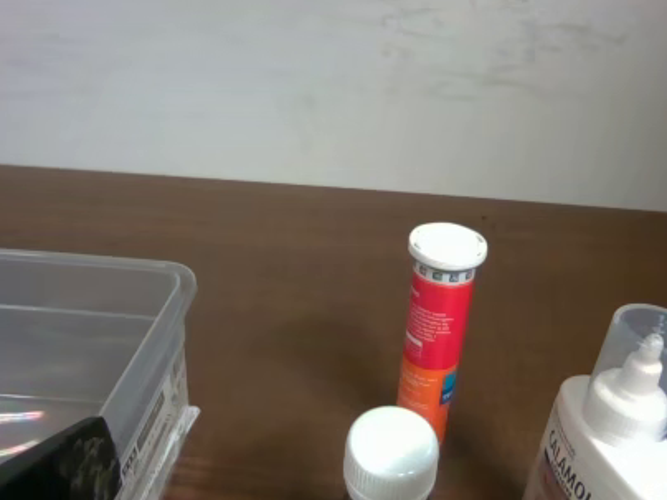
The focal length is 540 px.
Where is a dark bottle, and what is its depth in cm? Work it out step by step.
Position in the image: (393, 443)
Edges: (344, 474), (430, 490)
Apparent size = sqrt((430 - 344)**2 + (490 - 474)**2) = 87 px
Real size ~ 2.6 cm
Distance from the camera = focal length * real size / apparent size = 540 * 2.6 / 87 = 16.1 cm
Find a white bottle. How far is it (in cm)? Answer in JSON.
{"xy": [598, 497], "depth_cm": 18.9}
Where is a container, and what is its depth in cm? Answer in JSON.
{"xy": [10, 342], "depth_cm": 29.2}
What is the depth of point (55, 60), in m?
0.57
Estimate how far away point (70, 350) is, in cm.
29.2
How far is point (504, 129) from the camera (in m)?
0.58
